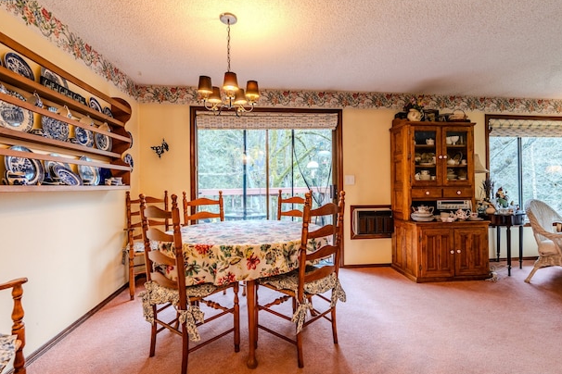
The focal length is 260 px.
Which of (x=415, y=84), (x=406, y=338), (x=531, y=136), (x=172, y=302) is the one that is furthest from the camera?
(x=531, y=136)

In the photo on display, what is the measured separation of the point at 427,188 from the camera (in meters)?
3.33

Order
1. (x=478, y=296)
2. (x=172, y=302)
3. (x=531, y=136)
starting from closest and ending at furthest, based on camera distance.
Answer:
(x=172, y=302)
(x=478, y=296)
(x=531, y=136)

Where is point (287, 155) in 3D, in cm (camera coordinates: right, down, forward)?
(9, -47, 382)

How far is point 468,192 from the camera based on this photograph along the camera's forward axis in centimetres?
338

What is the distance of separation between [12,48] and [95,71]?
41.7 inches

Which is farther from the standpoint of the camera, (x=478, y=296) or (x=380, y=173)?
(x=380, y=173)

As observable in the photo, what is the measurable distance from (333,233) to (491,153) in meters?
3.73

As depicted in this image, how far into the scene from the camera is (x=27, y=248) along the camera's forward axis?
1662 millimetres

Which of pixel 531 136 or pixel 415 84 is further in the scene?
pixel 531 136

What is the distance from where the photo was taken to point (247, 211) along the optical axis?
3759mm

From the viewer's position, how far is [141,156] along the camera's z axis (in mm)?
3362

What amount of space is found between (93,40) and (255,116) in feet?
6.05

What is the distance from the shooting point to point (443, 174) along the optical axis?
3338 mm

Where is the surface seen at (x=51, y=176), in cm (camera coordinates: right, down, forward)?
(-157, -7, 178)

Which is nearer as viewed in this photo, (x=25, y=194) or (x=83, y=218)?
(x=25, y=194)

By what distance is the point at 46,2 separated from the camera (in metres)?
1.77

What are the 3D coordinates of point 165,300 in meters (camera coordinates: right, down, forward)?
(-0.72, 0.70, 1.62)

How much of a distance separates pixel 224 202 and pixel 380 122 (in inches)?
98.0

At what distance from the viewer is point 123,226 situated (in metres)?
2.90

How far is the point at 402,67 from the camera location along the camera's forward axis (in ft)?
9.28

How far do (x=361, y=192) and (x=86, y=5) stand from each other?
134 inches

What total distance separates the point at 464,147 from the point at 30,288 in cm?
449
